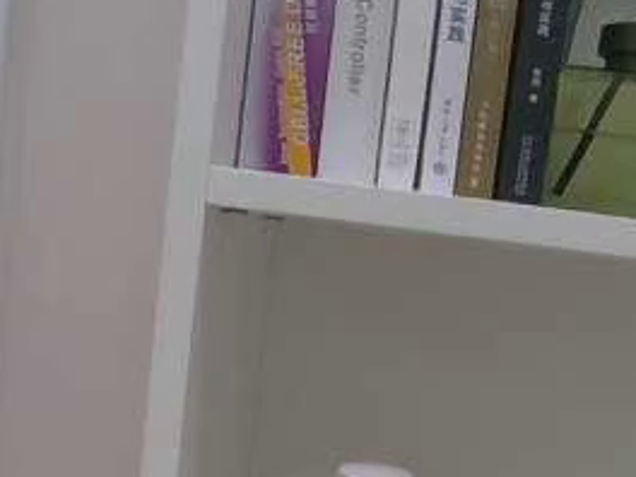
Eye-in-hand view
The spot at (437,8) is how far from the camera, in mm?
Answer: 497 mm
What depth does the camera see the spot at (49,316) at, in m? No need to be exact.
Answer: 0.72 m
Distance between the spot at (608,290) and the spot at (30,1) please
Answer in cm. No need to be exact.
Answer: 47 cm
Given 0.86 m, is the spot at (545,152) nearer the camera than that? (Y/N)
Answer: Y
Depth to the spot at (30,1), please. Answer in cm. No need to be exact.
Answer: 72 cm
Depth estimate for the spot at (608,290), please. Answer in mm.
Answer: 672 mm
